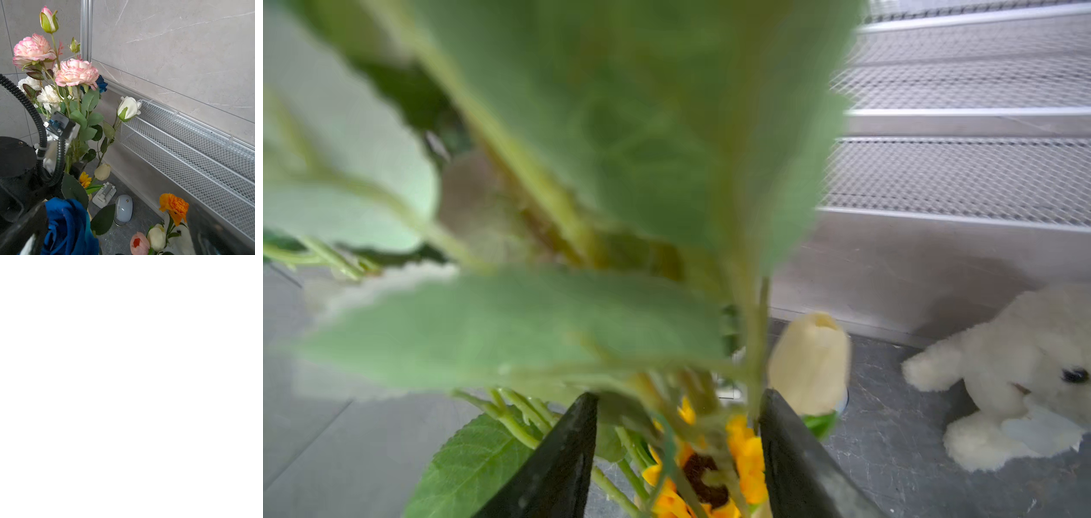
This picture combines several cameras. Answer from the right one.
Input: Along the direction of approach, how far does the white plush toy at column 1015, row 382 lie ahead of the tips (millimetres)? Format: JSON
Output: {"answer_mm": 129}
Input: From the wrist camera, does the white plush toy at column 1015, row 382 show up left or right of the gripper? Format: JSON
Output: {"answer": "right"}
